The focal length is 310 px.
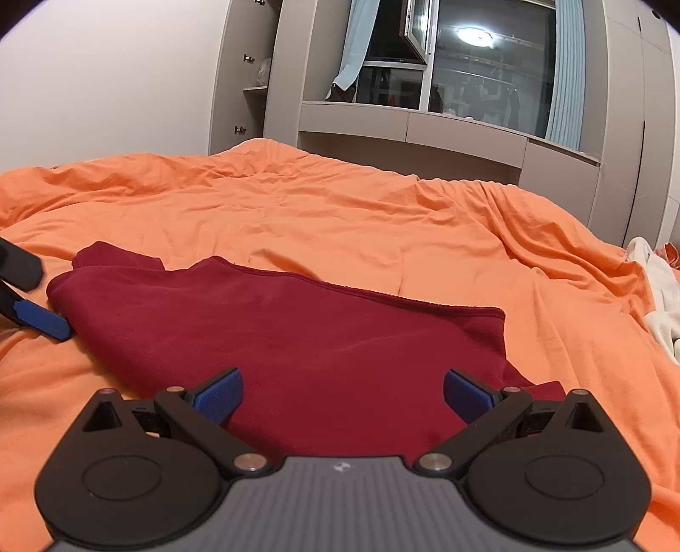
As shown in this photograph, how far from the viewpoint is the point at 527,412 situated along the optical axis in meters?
0.071

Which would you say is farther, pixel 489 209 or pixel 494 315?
pixel 489 209

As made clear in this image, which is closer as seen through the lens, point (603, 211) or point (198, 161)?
point (198, 161)

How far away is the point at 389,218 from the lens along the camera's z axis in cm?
76.2

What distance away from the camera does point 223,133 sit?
1.853 m

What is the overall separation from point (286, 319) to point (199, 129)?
1944 mm

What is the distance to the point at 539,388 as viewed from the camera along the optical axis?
0.781ft

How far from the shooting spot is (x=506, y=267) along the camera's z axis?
57.0 cm

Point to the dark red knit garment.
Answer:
(276, 336)

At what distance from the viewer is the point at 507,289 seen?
0.455m

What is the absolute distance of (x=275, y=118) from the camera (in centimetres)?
179.2

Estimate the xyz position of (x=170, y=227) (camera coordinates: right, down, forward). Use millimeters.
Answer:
(-334, -128, 530)

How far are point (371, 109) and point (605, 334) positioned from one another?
169.6 cm

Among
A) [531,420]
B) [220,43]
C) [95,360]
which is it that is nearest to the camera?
[531,420]

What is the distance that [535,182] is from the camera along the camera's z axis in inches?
54.59

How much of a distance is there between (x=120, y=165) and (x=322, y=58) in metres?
1.654

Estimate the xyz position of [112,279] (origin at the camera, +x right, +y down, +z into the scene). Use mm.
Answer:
(-230, -15, 251)

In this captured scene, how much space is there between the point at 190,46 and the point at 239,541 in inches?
85.79
